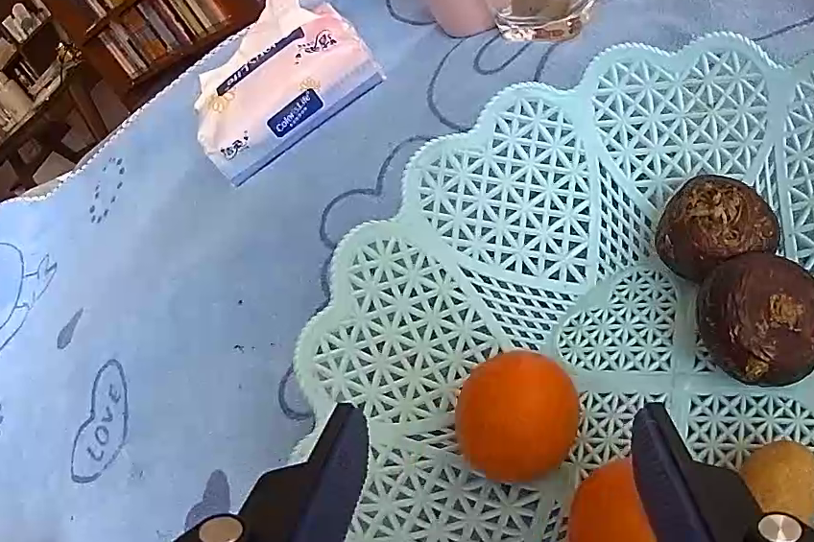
Loading items starting from the right side of the image, is the tangerine located at (x=519, y=412) loaded after or before the small brown fruit located at (x=711, y=223)?
Answer:
after
If the arms must not cross, with one working from the image's left and the other from its right, which object goes to the left arm, the tangerine located at (x=519, y=412) or the small brown fruit located at (x=711, y=223)?
Answer:
the tangerine
